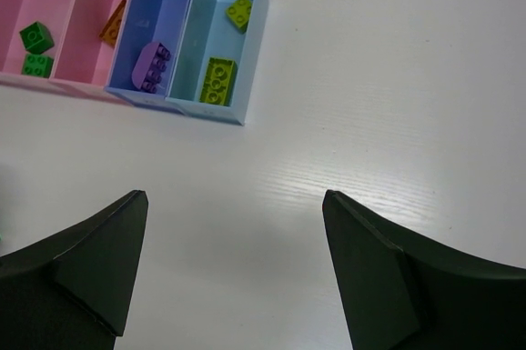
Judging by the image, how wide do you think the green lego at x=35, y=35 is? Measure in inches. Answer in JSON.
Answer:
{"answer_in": 1.5}
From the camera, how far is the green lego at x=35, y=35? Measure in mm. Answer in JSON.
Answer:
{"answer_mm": 485}
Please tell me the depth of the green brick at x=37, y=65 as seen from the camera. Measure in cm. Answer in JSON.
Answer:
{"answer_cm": 48.1}
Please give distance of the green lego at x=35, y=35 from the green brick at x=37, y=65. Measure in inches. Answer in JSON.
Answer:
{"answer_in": 1.7}
